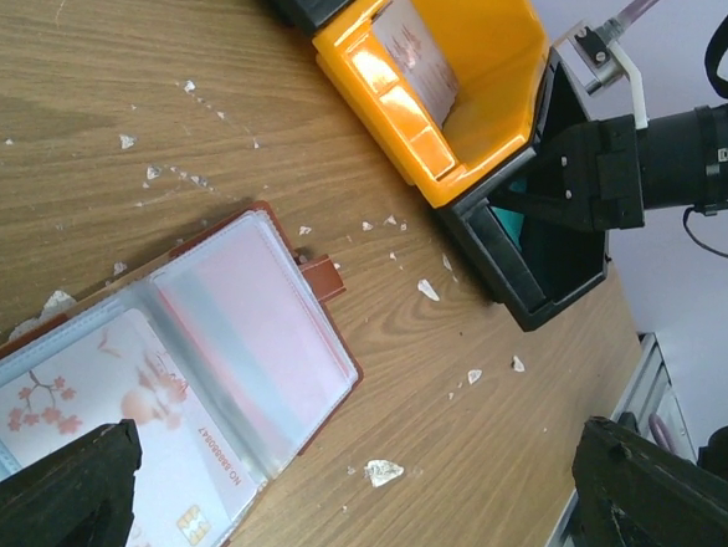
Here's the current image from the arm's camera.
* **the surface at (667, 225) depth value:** 63.1cm
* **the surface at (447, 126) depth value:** 35.9cm
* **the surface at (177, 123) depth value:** 21.0cm
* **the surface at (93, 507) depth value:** 7.9cm
